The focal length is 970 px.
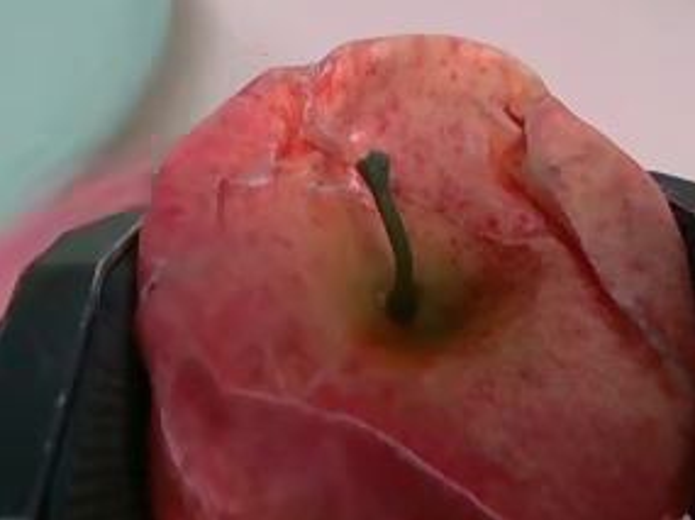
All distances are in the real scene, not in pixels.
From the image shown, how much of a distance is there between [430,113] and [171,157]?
0.95 inches

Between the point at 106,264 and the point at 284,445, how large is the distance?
0.069 feet

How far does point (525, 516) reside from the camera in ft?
0.225

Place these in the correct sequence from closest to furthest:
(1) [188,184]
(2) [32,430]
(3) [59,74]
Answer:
(2) [32,430] → (1) [188,184] → (3) [59,74]

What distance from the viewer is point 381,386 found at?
0.071 metres

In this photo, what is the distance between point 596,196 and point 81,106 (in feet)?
0.473

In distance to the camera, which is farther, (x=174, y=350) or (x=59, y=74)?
(x=59, y=74)

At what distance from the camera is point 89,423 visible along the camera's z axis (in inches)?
2.61

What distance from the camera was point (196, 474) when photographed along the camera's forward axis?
0.238ft

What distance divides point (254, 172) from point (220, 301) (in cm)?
1.4

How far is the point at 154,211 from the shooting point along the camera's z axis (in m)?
0.084

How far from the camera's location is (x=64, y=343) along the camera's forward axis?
6.8 cm

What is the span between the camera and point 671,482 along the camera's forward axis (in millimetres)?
73

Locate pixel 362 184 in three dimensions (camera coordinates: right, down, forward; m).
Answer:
(0.001, -0.006, 0.082)

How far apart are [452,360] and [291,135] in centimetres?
2.6

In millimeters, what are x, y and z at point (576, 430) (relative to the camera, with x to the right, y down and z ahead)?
(16, 12, 71)

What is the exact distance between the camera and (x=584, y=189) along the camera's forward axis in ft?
0.267

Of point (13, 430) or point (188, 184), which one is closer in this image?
point (13, 430)

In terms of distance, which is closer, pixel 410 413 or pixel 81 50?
pixel 410 413

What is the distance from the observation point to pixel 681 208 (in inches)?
3.29

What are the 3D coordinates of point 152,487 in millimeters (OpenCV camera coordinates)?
(-16, 18, 78)

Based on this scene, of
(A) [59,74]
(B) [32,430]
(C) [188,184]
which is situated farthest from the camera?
(A) [59,74]
